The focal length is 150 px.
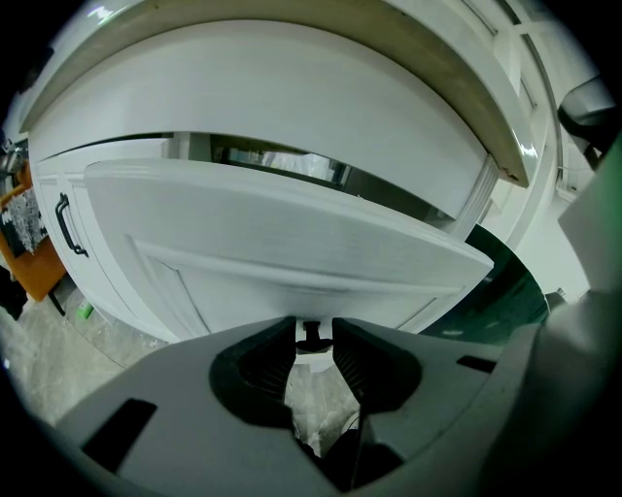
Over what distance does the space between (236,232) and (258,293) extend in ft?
0.137

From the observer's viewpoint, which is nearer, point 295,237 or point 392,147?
point 295,237

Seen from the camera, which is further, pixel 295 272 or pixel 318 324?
pixel 318 324

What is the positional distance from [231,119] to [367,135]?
0.314ft

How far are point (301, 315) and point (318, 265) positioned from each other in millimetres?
47

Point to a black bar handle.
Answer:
(65, 225)

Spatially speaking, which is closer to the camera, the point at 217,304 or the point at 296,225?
the point at 296,225

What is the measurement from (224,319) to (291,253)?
0.282ft

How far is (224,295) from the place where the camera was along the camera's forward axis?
84mm

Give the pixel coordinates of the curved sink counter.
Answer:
(412,46)

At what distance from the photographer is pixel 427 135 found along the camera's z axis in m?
0.082

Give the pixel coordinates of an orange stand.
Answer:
[24, 256]

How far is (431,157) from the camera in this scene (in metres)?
0.092

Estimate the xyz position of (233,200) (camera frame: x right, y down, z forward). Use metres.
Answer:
(-0.032, -0.019, 0.053)

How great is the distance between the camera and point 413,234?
0.072 m

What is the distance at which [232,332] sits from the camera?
0.064m

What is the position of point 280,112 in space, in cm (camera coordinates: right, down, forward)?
(-2.1, -8.9, 7.5)

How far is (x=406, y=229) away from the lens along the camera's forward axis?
0.071 m

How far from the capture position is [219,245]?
0.064 metres

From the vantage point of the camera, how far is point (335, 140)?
0.089m
